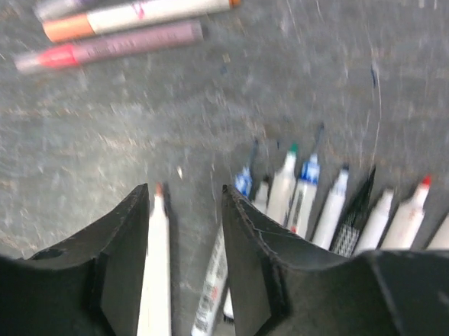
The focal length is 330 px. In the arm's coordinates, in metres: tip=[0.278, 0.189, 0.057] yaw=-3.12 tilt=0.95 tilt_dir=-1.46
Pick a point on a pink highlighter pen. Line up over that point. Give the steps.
Pink highlighter pen: pixel (178, 34)
Spot straight below the gripper: (197, 186)
Offset right in the picture ≈ -0.010 m
Offset up in the picture ≈ 0.090 m
Picture right, in the arm's axes = (cos(yaw), sin(yaw)) = (cos(-3.12), sin(-3.12)) = (-1.000, -0.022)
Picture up, in the arm's axes = (-sin(yaw), cos(yaw)) = (0.022, -1.000)
Move = offset right · picture right + offset up · picture up = -0.010 · (-1.000, -0.022) + 0.090 · (0.022, -1.000) = (0.012, -0.090) m
Goal = tip + move = (0.278, 0.189) + (0.012, -0.090) = (0.290, 0.099) m
Length of the move = √(0.012² + (-0.090)²) = 0.091 m
Lined up before the move (within 0.02 m)? 0.091 ≥ 0.02, so no
